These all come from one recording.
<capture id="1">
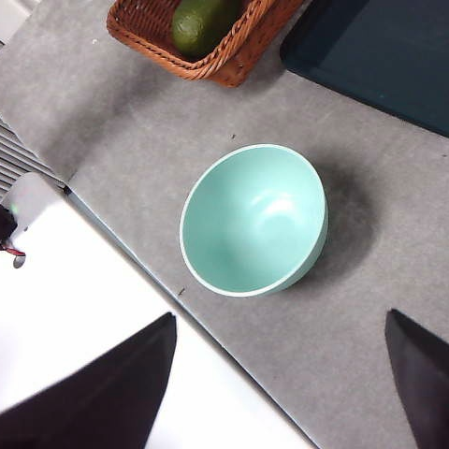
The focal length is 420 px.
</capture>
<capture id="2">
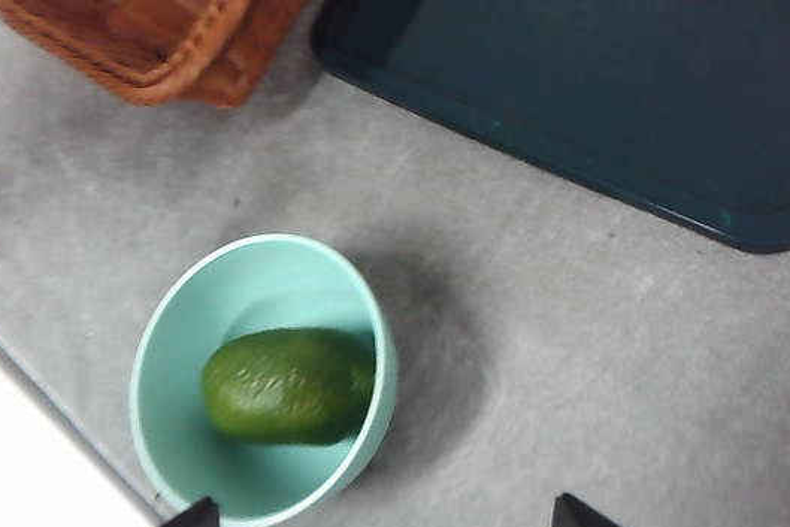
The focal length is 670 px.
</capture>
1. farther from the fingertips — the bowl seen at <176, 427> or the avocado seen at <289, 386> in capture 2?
bowl
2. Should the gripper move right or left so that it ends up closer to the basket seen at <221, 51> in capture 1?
left
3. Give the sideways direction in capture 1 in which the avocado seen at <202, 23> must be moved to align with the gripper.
right
